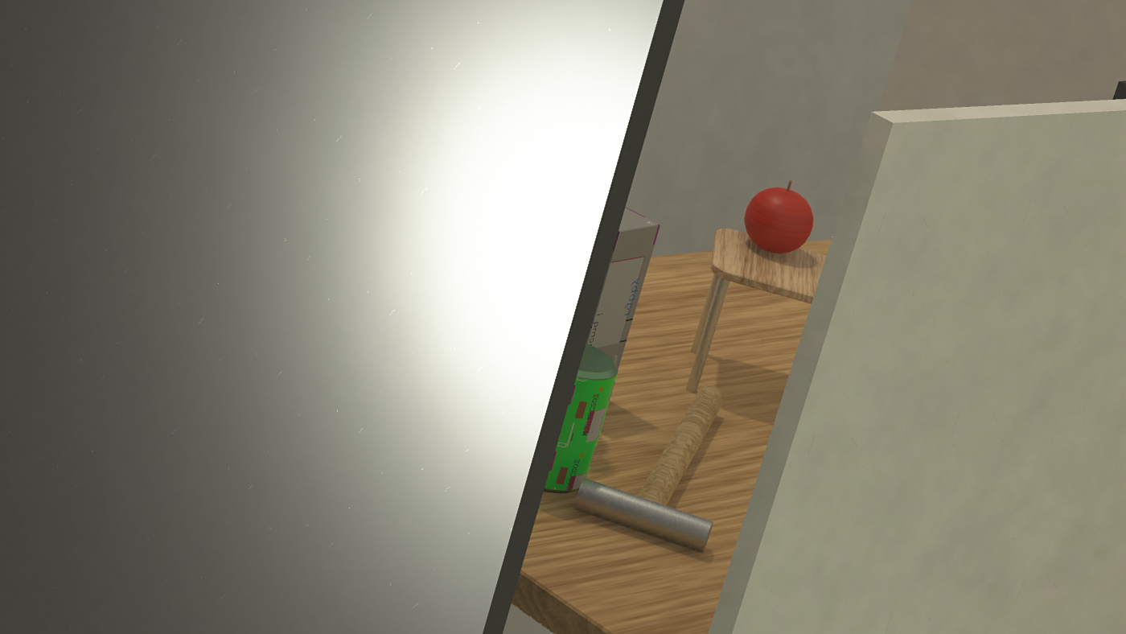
Of pixel (510, 118) and the hammer at (660, 484), the one sitting further away is the hammer at (660, 484).
The z-distance from the camera to pixel (809, 300) is 9 feet.
In camera coordinates, pixel (655, 271) has a depth of 10 feet.
The z-distance from the camera to pixel (621, 195) is 7 feet.
The distance separating pixel (587, 395) and pixel (809, 300) is roughly 1 foot.
The distance from the hammer at (660, 484) to pixel (621, 195) is 2 feet.
